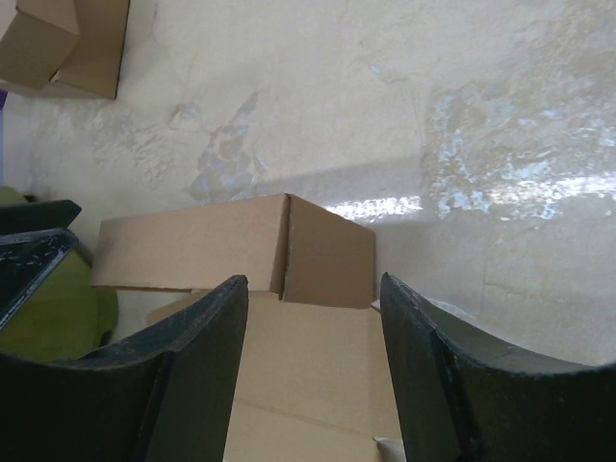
Distance between end-effector fingertips and the paper box at x=313, y=401 in cm? Leave out the unit.
16.9
